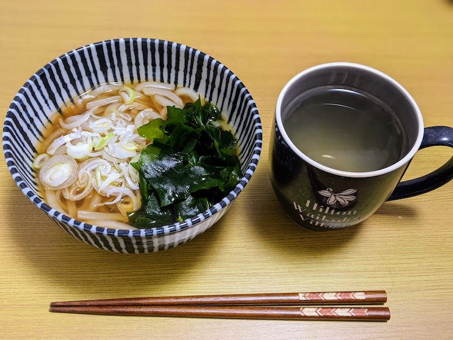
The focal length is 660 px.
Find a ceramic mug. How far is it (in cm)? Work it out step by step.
Position in the image: (346, 187)
Edge pixels: (277, 196), (420, 112)
Span in pixels = sqrt((420 - 277)^2 + (196 - 112)^2) = 166 px
Real span: about 10.1 cm
Distance from the camera = focal length * real span / span in pixels = 660 * 10.1 / 166 = 40.2 cm
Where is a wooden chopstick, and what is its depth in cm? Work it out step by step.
Position in the image: (235, 310)
Edge pixels: (52, 308), (387, 315)
Span in pixels = sqrt((387 - 52)^2 + (315 - 308)^2) = 335 px
Real span: about 20.3 cm
Distance from the camera = focal length * real span / span in pixels = 660 * 20.3 / 335 = 40.0 cm
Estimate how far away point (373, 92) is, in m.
0.426
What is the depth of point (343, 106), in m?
0.429
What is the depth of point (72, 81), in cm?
46.0
